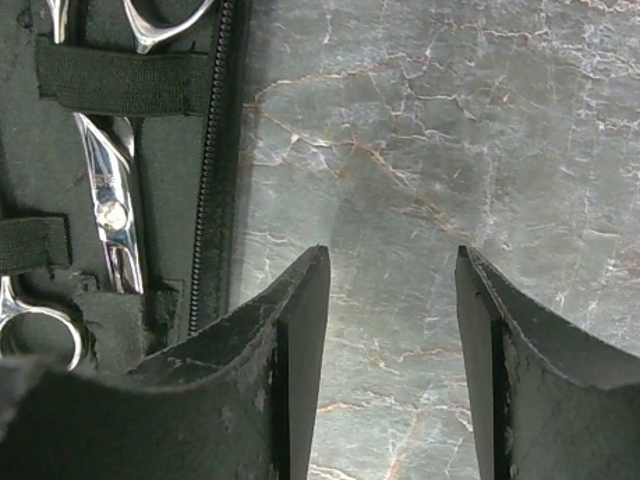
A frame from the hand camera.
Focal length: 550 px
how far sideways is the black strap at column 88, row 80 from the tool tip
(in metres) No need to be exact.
left 0.07
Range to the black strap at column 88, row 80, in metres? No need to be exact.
0.13
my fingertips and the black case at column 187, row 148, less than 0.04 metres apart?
no
